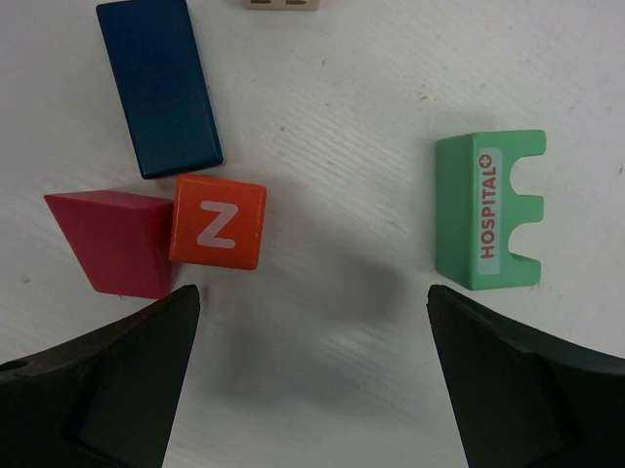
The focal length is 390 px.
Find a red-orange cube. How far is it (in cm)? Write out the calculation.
Location: (218, 212)
Opposite edges: (173, 217), (262, 227)
Size in the image = √((262 - 173)² + (227 - 217)²) = 90 px
Real size ≈ 2.8 cm
Distance = focal length × real size / size in the image = 390 × 2.8 / 90 = 12.1 cm
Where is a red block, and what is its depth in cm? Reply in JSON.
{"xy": [118, 233], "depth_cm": 12.1}
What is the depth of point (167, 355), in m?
0.117
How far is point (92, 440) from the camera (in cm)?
7.7
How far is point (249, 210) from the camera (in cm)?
12.5
